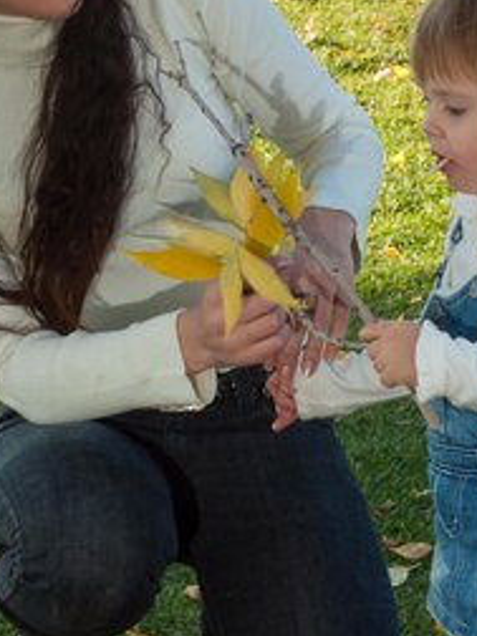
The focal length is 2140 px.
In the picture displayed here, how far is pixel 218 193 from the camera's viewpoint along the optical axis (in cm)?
283

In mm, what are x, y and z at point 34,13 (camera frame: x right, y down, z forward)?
(-319, -476, 3398)

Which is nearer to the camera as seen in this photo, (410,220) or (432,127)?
(432,127)

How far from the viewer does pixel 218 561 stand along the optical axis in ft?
12.0

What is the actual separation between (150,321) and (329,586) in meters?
0.62

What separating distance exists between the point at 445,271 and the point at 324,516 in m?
0.68

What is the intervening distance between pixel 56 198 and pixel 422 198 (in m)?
3.22

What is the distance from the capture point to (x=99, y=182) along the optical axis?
347 cm

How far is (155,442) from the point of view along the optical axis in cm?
368

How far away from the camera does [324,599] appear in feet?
11.7

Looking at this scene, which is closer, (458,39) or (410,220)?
(458,39)

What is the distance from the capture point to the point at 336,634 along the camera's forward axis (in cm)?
354

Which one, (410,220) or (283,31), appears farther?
(410,220)

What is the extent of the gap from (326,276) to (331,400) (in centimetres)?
20

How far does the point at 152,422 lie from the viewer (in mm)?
3681

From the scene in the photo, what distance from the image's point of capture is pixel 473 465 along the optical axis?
302 centimetres

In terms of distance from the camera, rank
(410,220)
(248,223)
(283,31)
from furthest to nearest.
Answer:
(410,220)
(283,31)
(248,223)

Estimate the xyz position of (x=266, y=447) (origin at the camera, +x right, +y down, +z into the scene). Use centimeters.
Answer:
(5, 22, 366)

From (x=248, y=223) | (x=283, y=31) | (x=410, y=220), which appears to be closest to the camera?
(x=248, y=223)

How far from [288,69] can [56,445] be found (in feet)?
2.65

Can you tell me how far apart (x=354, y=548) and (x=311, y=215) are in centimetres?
57

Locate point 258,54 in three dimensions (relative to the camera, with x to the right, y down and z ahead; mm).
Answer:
(36, -461, 3765)

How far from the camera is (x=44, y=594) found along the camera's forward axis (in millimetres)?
3403
